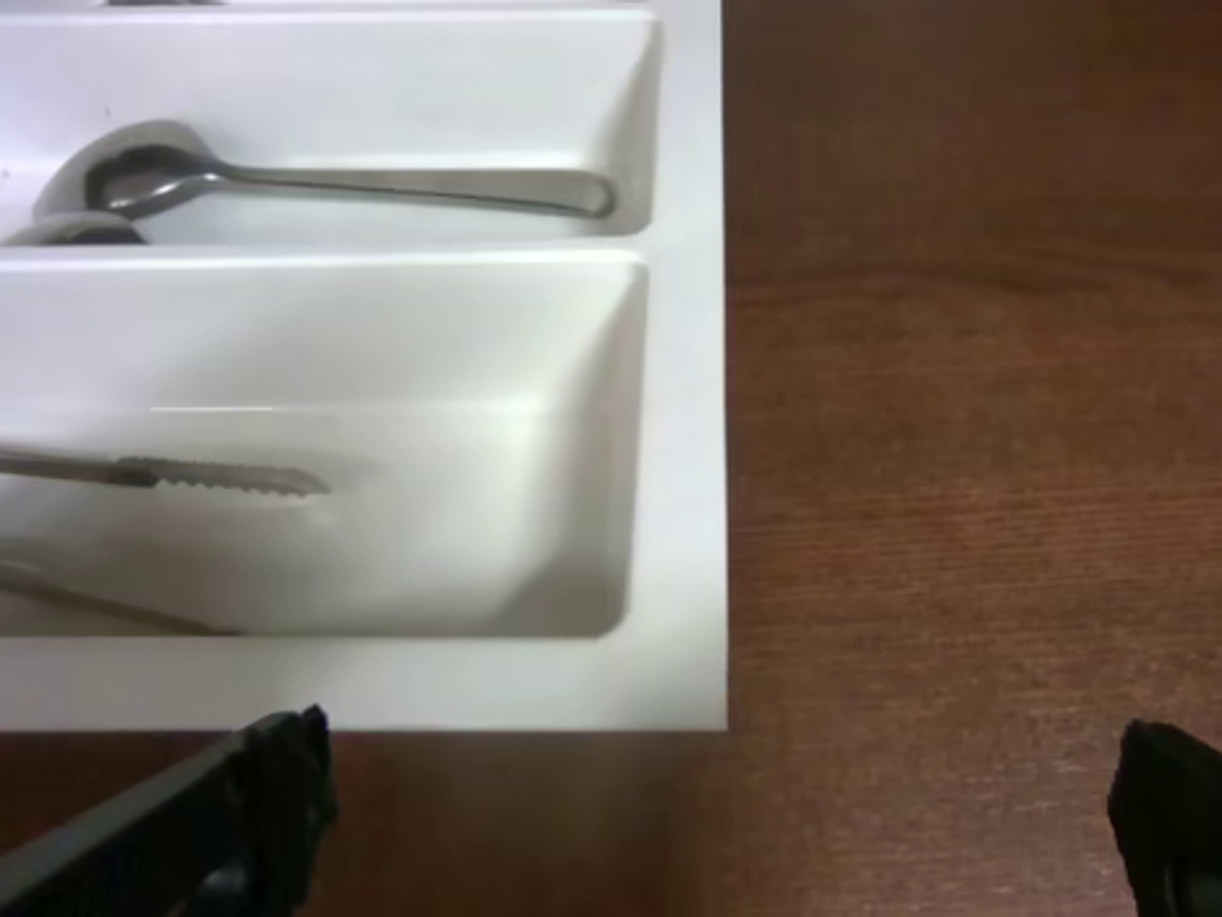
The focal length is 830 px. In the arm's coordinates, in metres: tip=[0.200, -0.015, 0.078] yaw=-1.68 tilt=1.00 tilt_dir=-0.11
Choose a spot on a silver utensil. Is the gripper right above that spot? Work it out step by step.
Silver utensil: pixel (128, 472)
Spot straight below the gripper: (715, 859)
Error right in the picture ≈ -0.162 m
Error up in the picture ≈ 0.096 m
Picture right, in the arm's axes = (cos(yaw), sin(yaw)) = (cos(-1.68), sin(-1.68)) = (-0.109, -0.994)
Picture up, in the arm's axes = (-sin(yaw), cos(yaw)) = (0.994, -0.109)
Move = error right × picture right + error up × picture up = -0.162 × (-0.109, -0.994) + 0.096 × (0.994, -0.109) = (0.113, 0.151) m
Target = tip + move = (0.200, -0.015) + (0.113, 0.151) = (0.313, 0.136) m
Length of the move = √(0.113² + 0.151²) = 0.189 m
Lined up (within 0.02 m)? 0.189 ≥ 0.02, so no
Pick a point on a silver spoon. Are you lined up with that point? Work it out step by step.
Silver spoon: pixel (146, 166)
Spot straight below the gripper: (715, 859)
Error right in the picture ≈ -0.184 m
Error up in the picture ≈ 0.198 m
Picture right, in the arm's axes = (cos(yaw), sin(yaw)) = (cos(-1.68), sin(-1.68)) = (-0.109, -0.994)
Picture up, in the arm's axes = (-sin(yaw), cos(yaw)) = (0.994, -0.109)
Move = error right × picture right + error up × picture up = -0.184 × (-0.109, -0.994) + 0.198 × (0.994, -0.109) = (0.217, 0.161) m
Target = tip + move = (0.200, -0.015) + (0.217, 0.161) = (0.417, 0.146) m
Length of the move = √(0.217² + 0.161²) = 0.270 m
Lined up (within 0.02 m)? 0.270 ≥ 0.02, so no
